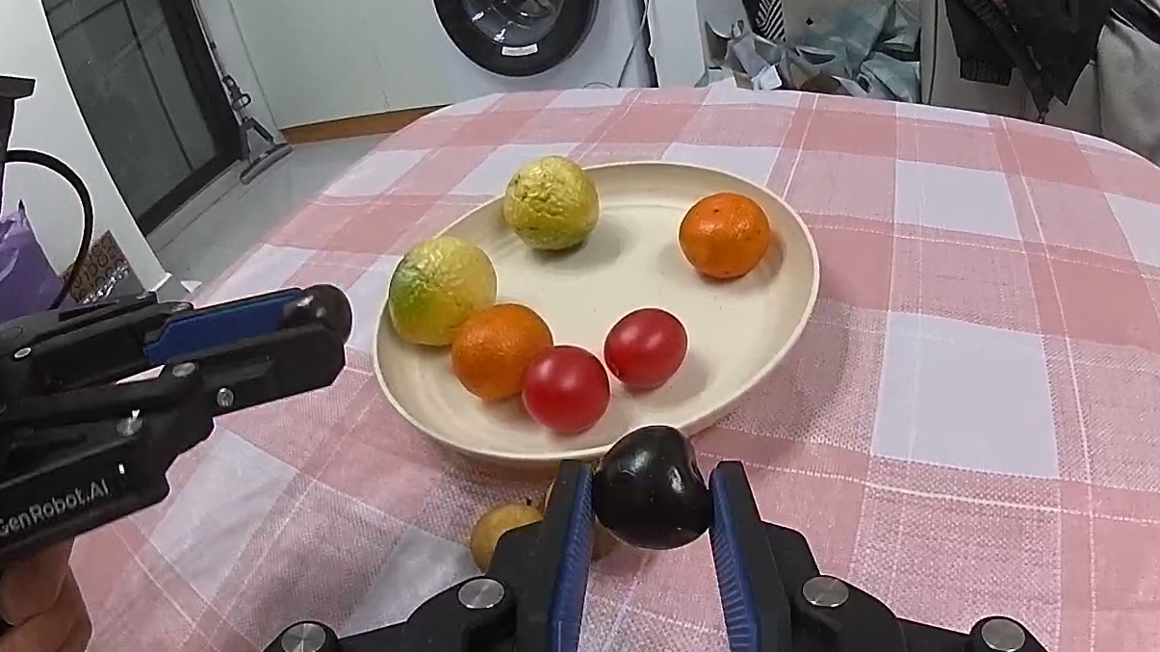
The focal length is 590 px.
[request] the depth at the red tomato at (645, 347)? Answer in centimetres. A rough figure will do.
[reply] 21
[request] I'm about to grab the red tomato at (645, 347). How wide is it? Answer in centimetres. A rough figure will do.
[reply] 3
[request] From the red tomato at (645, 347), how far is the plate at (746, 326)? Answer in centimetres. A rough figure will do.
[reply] 5
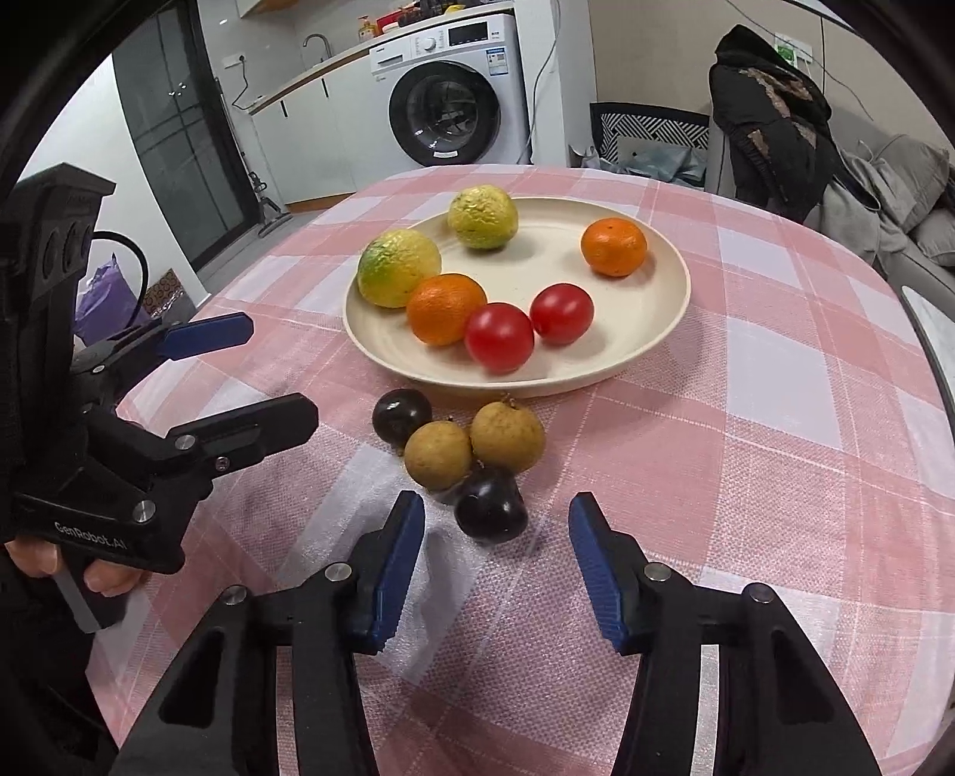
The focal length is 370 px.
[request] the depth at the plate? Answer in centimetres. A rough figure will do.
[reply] 19
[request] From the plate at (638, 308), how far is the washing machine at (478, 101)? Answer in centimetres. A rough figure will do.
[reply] 124
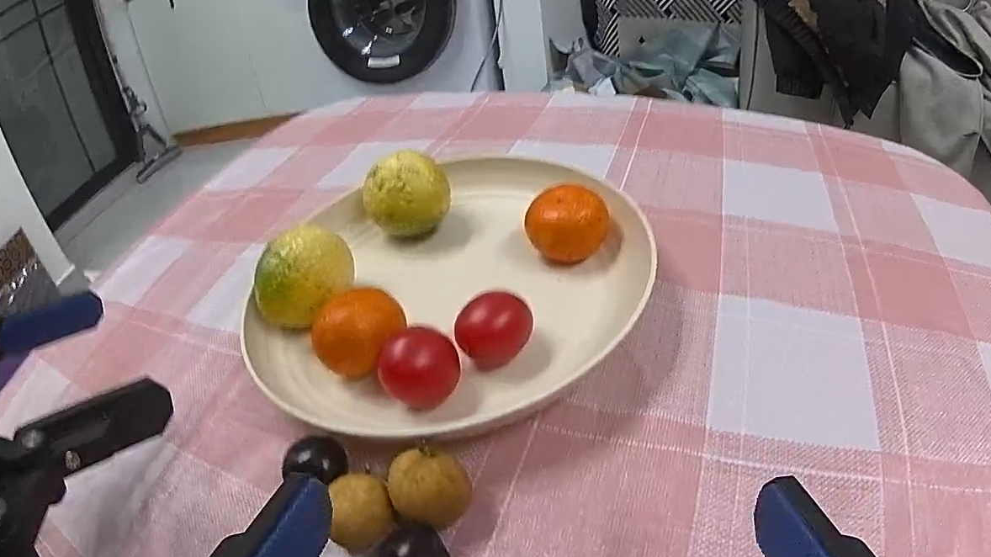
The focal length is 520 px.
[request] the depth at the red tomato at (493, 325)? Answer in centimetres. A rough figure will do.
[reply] 19
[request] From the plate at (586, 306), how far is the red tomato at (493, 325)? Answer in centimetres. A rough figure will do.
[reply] 5
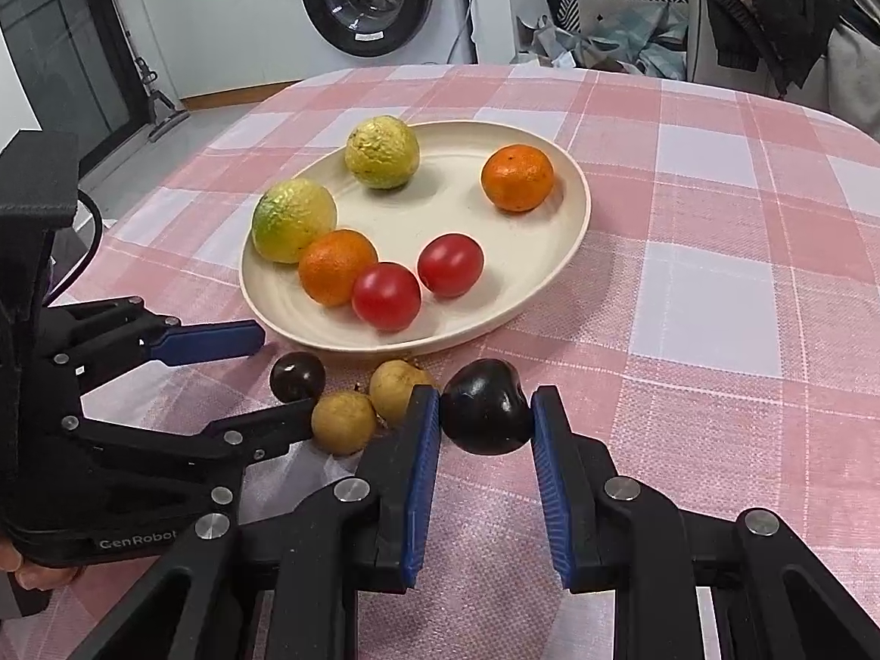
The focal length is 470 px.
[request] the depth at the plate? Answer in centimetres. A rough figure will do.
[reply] 24
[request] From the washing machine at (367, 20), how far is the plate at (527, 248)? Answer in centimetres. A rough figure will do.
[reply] 139
